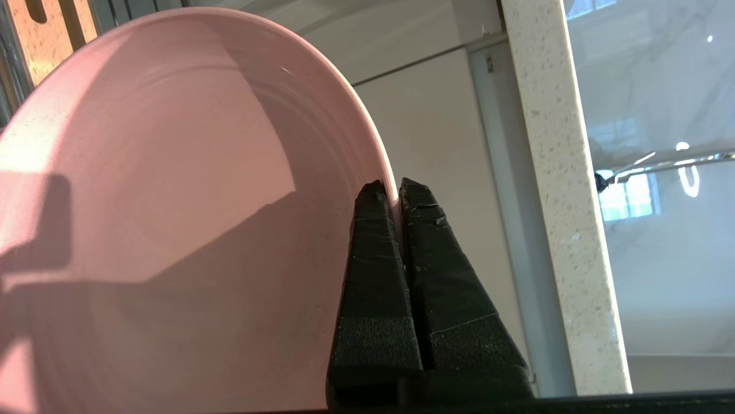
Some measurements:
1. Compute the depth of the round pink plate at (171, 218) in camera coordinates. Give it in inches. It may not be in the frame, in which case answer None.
7.5
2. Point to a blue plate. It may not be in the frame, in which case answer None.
None
